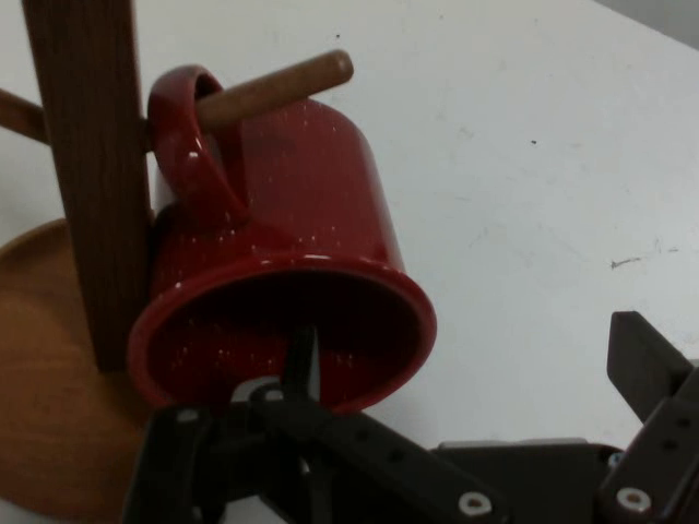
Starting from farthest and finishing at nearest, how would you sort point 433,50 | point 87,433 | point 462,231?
point 433,50 → point 462,231 → point 87,433

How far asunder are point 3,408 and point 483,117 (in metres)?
0.316

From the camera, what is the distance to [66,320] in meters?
0.257

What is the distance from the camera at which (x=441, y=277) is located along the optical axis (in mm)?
332

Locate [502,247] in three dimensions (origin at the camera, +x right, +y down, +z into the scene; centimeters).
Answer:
(8.2, -0.7, 35.5)

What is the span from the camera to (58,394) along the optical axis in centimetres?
24.0

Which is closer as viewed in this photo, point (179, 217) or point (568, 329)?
point (179, 217)

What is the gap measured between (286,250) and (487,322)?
171mm

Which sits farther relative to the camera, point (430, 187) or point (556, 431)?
point (430, 187)

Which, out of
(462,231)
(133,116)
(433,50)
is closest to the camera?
(133,116)

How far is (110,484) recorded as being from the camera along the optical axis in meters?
0.225

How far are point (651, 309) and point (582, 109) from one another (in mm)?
166

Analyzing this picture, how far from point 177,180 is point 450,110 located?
0.281 m

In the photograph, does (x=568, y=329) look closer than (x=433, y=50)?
Yes

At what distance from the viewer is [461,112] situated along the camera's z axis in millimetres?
423

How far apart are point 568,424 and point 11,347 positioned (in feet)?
0.752

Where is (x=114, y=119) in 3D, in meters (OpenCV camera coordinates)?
(-0.059, -0.036, 0.167)

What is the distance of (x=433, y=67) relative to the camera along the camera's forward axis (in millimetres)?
448

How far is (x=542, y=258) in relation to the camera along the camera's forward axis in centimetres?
35.2

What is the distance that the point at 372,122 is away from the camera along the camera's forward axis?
15.65 inches

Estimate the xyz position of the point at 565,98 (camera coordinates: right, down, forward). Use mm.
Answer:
(146, -111, 453)

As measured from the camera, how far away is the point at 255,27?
0.434 meters
